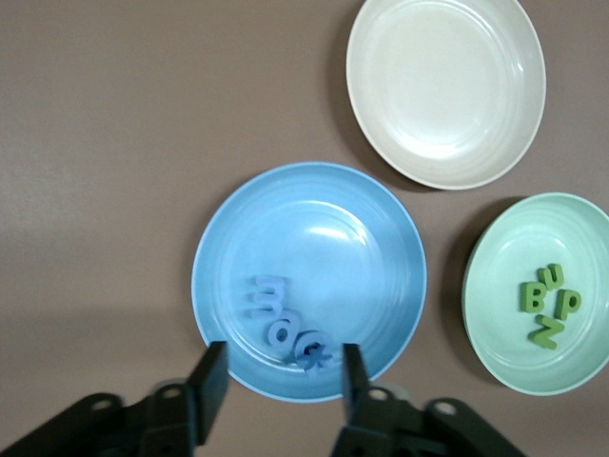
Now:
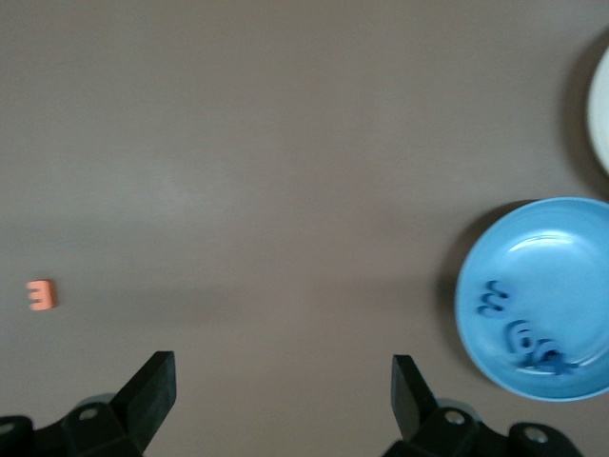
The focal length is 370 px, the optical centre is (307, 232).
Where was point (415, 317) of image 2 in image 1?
[151, 308]
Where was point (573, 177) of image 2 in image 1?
[339, 146]
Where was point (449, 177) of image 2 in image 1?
[197, 134]
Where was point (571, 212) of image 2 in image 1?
[332, 183]
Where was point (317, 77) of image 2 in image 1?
out of view
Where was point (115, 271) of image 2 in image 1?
out of view
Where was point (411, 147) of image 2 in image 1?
[149, 92]
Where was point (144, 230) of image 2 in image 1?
out of view
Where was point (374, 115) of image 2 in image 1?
[99, 46]
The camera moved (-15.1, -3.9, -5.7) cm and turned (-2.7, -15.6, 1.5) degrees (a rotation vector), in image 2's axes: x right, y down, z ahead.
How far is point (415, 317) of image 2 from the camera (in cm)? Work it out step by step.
Match in image 1: (151, 308)
Lens distortion: small
With the camera's turn undone = (151, 308) rotated by (2.7, 15.6, -1.5) degrees = (262, 288)
Parallax in x = 262 - 415 = -153 px
Pixels from centre = 262 - 307 = -45 px
Depth = (focal length · move right - pixels from centre · move ahead) / parallax = (370 · (-15.1) - (-45) · (-5.7)) / (-153) = (-5587 - 256.5) / (-153) = -5843.5 / (-153) = 38.2 cm
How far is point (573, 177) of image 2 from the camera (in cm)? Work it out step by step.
Match in image 1: (339, 146)
Lens distortion: small
With the camera's turn undone = (339, 146) rotated by (2.7, 15.6, -1.5) degrees = (444, 119)
Parallax in x = 444 - 573 = -129 px
Pixels from centre = 444 - 307 = 137 px
Depth = (focal length · move right - pixels from centre · move ahead) / parallax = (370 · (-15.1) - 137 · (-5.7)) / (-129) = (-5587 - (-780.9)) / (-129) = -4806.1 / (-129) = 37.3 cm
